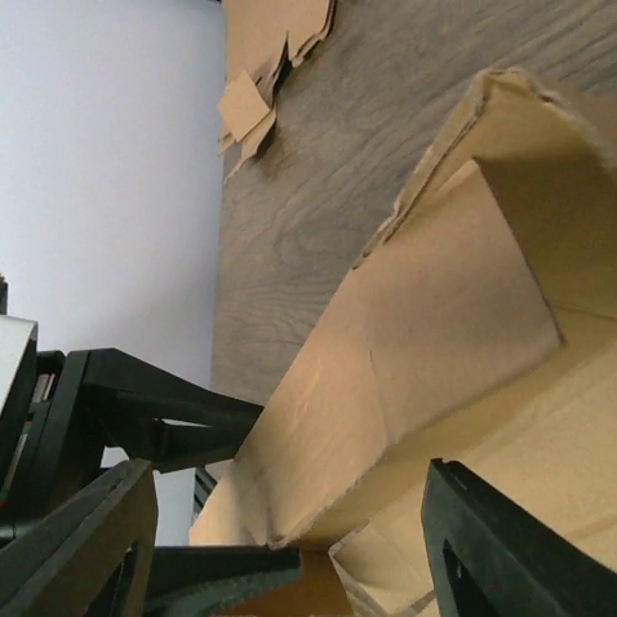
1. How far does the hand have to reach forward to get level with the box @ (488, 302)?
Close to 0.4 inches.
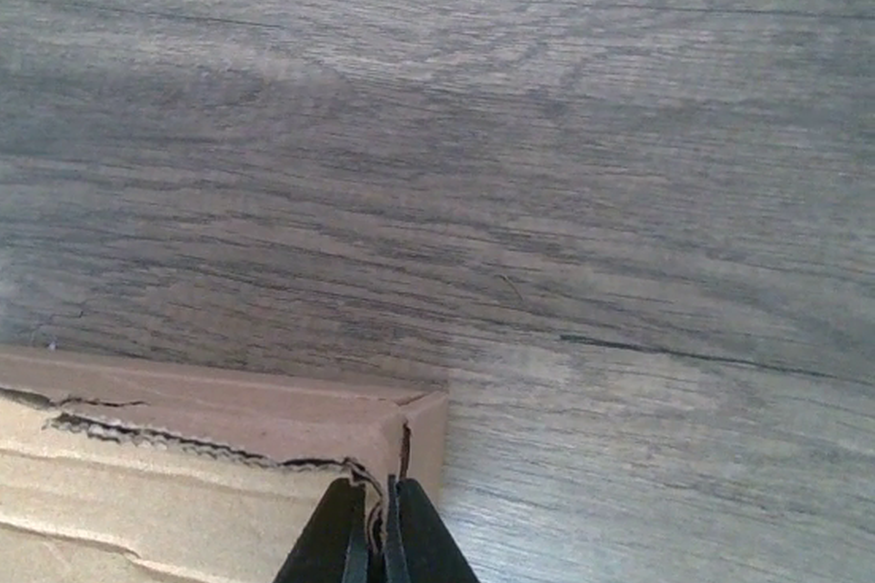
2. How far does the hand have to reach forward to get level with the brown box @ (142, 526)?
Close to 0.8 inches.
